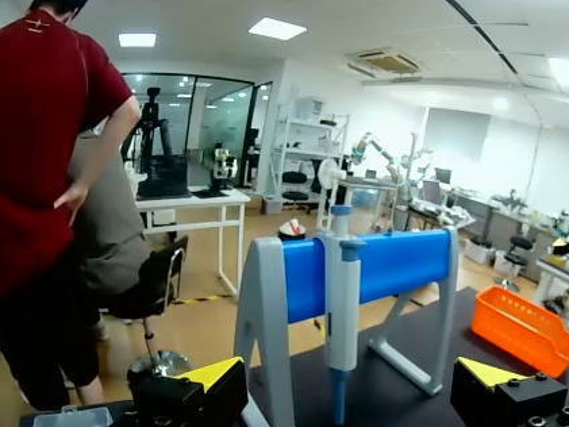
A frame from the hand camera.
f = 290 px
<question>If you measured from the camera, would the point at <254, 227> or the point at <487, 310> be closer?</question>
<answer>the point at <487, 310></answer>
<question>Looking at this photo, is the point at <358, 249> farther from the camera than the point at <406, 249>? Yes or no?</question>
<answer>no</answer>
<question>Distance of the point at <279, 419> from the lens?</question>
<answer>22.0 cm</answer>
